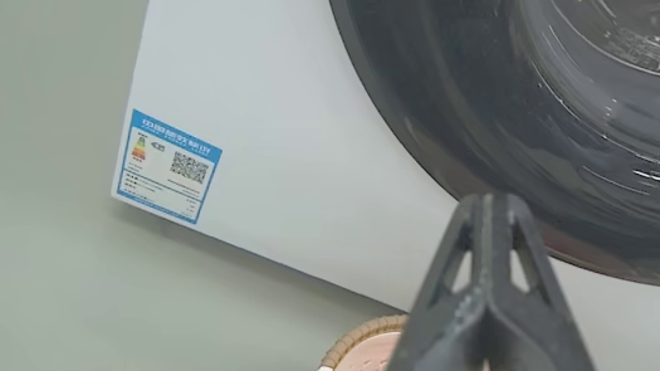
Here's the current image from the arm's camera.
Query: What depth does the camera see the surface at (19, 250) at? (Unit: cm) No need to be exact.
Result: The camera is 55 cm from the surface at (19, 250).
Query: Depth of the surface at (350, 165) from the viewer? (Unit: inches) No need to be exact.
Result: The surface at (350, 165) sits about 21 in away.
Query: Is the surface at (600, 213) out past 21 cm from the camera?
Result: Yes.
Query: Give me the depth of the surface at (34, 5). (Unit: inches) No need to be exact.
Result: Close to 28 in.
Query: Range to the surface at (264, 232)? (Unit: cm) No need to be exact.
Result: The depth is 61 cm.
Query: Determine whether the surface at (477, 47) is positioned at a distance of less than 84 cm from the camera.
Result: Yes.
